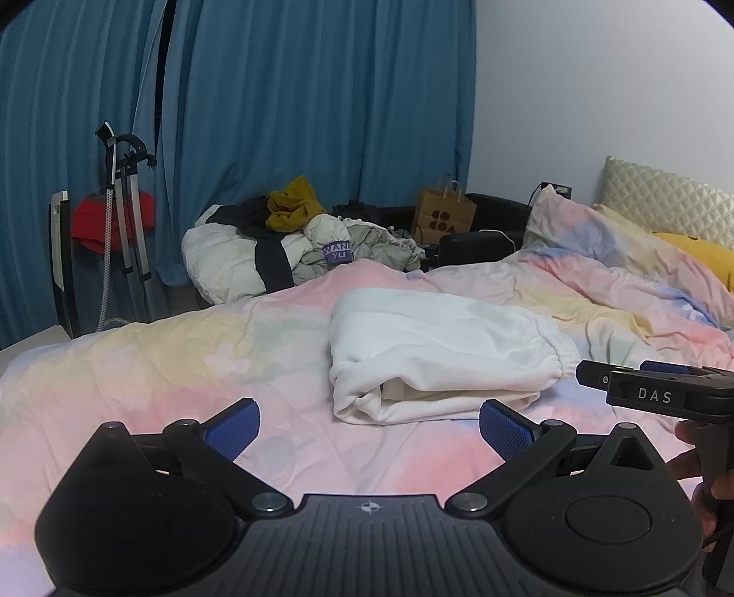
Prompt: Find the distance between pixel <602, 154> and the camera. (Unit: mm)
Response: 1211mm

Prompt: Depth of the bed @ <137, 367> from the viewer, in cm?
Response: 43.1cm

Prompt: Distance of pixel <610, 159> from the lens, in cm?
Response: 111.2cm

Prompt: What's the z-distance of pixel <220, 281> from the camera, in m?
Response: 1.010m

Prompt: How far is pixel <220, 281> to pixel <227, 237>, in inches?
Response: 9.9in

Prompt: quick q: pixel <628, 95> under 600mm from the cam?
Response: no

